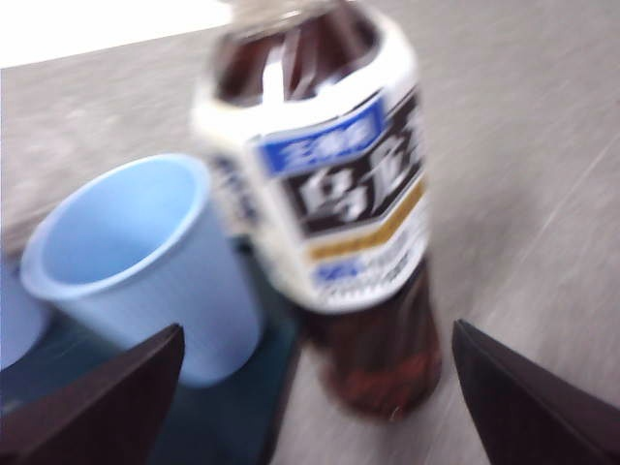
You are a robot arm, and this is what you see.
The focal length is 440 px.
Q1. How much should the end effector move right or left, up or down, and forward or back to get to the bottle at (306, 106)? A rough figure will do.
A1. To get to the bottle at (306, 106): 4 mm left, 62 mm up and 2 mm forward.

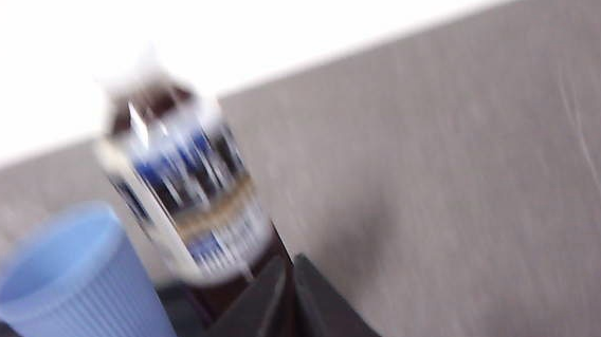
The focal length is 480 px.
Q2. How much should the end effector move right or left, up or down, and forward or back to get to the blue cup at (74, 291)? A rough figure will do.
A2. To get to the blue cup at (74, 291): 112 mm left, 85 mm down and 105 mm forward.

